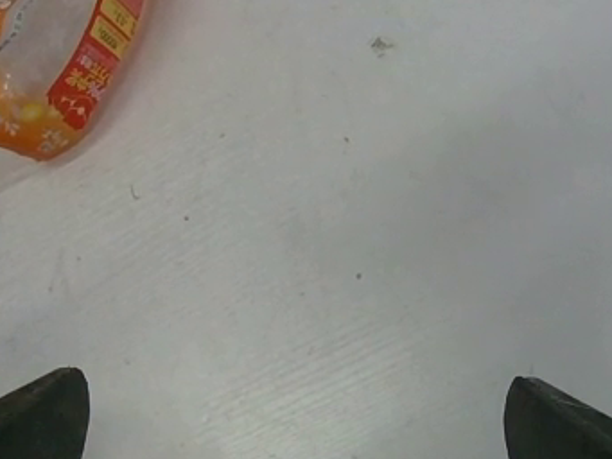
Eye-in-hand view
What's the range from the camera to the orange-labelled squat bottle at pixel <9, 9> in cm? 35.0 cm
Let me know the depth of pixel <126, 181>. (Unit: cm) 36.8 cm
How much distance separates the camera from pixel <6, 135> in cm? 34.3 cm
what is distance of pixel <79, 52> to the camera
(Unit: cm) 34.4 cm
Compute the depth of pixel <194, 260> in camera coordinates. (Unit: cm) 34.7 cm
